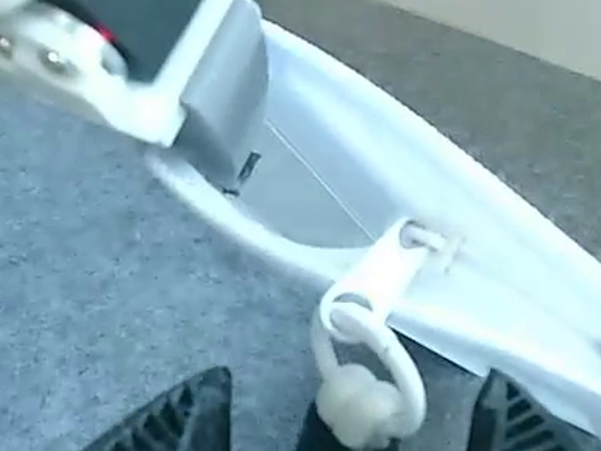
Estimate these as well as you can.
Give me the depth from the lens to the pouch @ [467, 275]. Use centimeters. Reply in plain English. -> The pouch @ [467, 275] has a depth from the camera of 12 cm.
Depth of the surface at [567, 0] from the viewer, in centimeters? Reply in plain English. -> The estimated depth of the surface at [567, 0] from the camera is 49 cm.
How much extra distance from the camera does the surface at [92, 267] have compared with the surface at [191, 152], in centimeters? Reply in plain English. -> Behind the surface at [191, 152], at a greater camera distance, sits the surface at [92, 267], by 22 cm.
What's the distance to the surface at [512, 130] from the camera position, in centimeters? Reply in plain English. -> The depth of the surface at [512, 130] is 45 cm.
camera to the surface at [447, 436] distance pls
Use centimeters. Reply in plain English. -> The surface at [447, 436] is at a depth of 28 cm.
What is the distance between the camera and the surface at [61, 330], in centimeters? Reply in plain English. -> The camera depth at the surface at [61, 330] is 33 cm.
